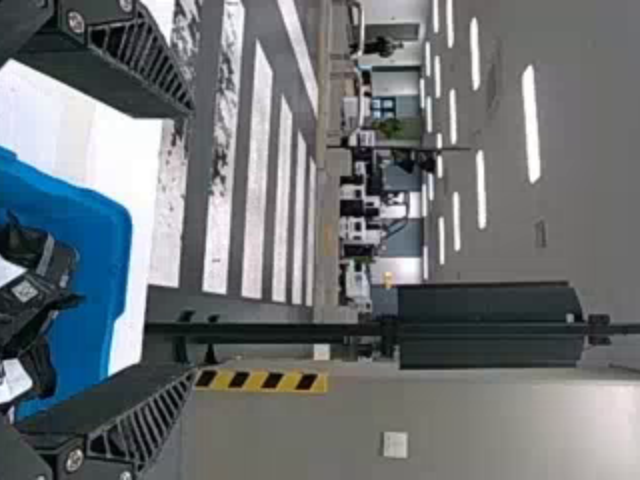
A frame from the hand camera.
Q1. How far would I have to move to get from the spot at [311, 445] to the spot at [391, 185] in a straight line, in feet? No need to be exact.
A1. About 22 feet, straight-line.

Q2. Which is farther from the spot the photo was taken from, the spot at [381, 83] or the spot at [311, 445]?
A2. Probably the spot at [381, 83].

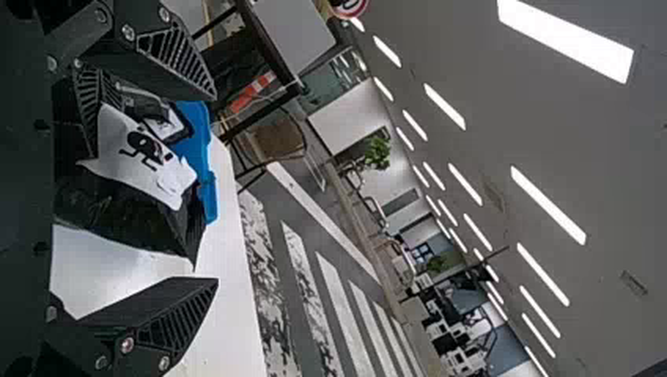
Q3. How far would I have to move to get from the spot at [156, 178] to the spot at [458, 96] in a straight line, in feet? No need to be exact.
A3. About 18 feet, straight-line.

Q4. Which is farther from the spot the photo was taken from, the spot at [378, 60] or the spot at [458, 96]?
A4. Probably the spot at [378, 60].

